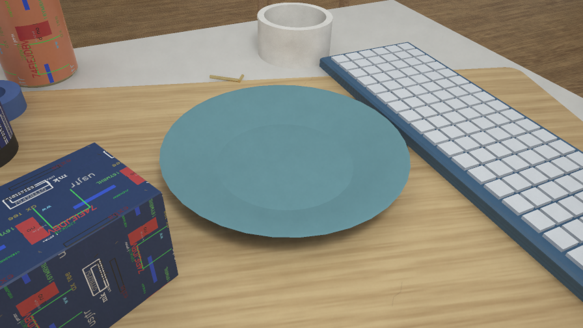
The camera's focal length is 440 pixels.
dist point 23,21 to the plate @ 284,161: 29.3 cm.
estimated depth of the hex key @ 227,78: 50.4 cm.
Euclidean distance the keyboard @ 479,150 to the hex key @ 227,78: 27.6 cm.
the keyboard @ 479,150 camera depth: 38.9 cm.
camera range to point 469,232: 33.6 cm.
